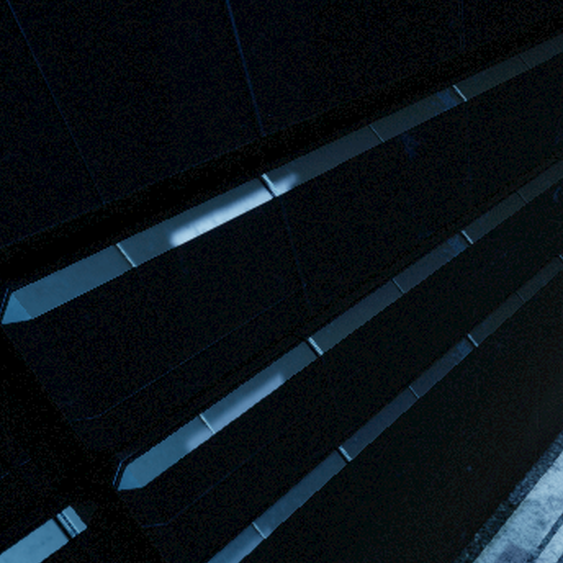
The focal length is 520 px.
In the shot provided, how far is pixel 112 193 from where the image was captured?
210 centimetres

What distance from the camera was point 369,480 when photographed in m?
3.59

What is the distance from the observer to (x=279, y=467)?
2975mm

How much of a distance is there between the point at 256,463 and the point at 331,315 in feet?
3.22

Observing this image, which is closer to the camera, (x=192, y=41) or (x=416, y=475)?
(x=192, y=41)

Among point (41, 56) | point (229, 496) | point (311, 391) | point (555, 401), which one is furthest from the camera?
point (555, 401)

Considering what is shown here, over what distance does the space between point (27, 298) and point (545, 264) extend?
434 centimetres

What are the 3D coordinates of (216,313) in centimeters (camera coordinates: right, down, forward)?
(-29, 16, 249)

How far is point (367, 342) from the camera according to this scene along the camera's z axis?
10.6ft

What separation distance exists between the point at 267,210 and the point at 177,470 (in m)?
1.33

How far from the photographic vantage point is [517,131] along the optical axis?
3.70m

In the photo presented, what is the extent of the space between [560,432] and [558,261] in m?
3.18

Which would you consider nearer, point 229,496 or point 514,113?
point 229,496

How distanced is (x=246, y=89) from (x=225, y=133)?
0.20 m

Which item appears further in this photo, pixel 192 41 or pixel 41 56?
pixel 192 41

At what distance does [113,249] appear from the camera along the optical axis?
2.22 meters

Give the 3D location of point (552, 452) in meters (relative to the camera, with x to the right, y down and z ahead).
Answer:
(3.63, 2.29, 6.39)

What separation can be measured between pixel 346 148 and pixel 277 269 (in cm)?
74

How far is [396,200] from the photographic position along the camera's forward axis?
10.1ft

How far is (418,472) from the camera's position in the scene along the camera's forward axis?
4412 mm

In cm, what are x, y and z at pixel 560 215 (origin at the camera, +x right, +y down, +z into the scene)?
(244, -57, 444)

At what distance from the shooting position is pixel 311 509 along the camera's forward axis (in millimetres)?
3256

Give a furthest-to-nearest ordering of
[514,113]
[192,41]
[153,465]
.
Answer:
[514,113] > [153,465] > [192,41]
